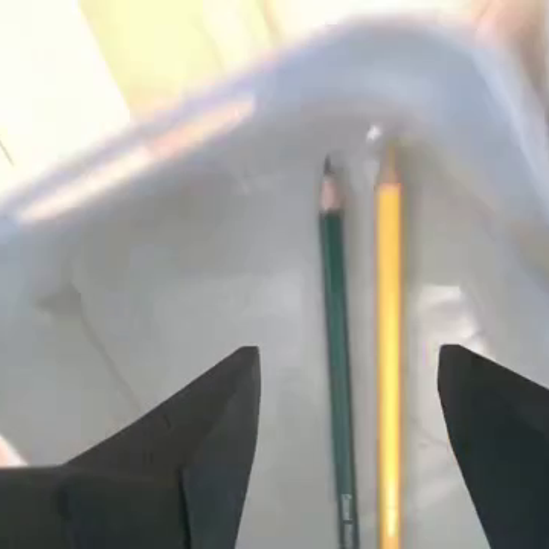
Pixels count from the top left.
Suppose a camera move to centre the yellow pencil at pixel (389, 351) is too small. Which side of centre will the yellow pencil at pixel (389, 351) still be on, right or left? Right
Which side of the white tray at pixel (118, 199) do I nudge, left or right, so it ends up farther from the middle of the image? Right
